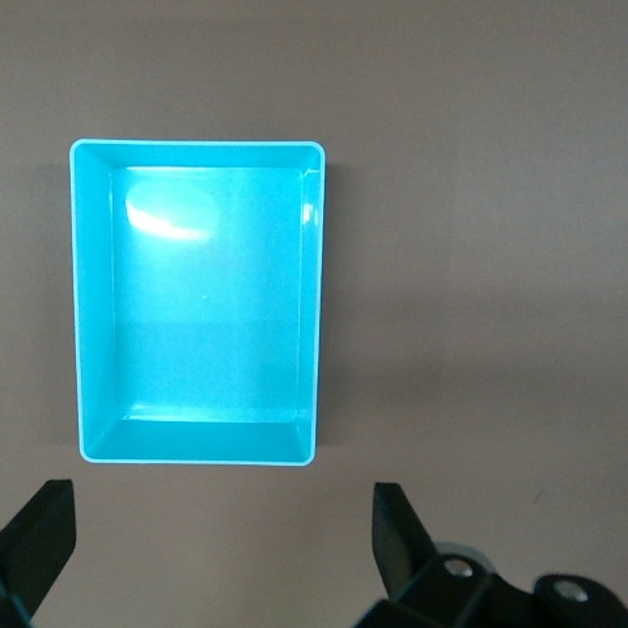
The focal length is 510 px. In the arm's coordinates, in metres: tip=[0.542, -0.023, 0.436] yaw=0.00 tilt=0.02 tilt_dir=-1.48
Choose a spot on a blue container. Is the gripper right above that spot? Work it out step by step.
Blue container: pixel (206, 314)
Where the gripper would land: (246, 333)
Error right in the picture ≈ -0.047 m
Error up in the picture ≈ 0.024 m
Picture right, in the arm's axes = (cos(yaw), sin(yaw)) = (cos(0.00), sin(0.00)) = (1.000, 0.000)
Picture up, in the arm's axes = (-sin(yaw), cos(yaw)) = (0.000, 1.000)
Move = error right · picture right + error up · picture up = -0.047 · (1.000, 0.000) + 0.024 · (0.000, 1.000) = (-0.047, 0.024) m
New position = tip + move = (0.542, -0.023) + (-0.047, 0.024) = (0.495, 0.001) m
Distance to move = √((-0.047)² + 0.024²) = 0.053 m
Lined up (within 0.02 m)? 0.053 ≥ 0.02, so no
